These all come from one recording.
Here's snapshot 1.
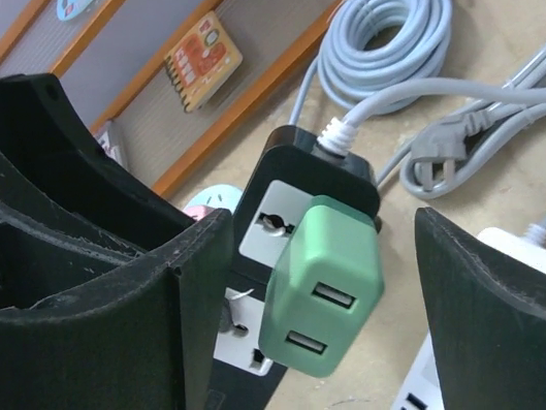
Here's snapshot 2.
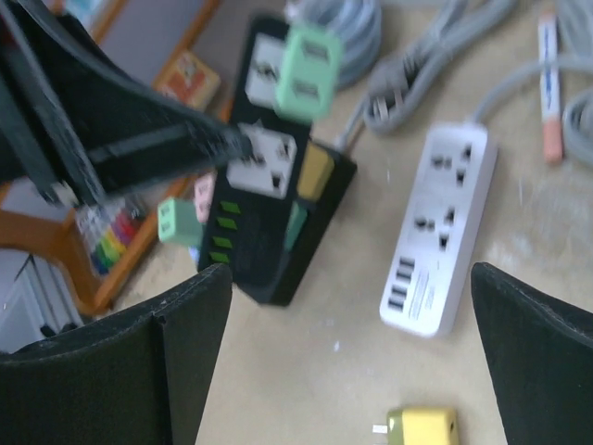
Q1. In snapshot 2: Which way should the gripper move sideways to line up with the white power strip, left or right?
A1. Right.

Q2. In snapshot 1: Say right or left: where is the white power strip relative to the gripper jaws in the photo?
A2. Right.

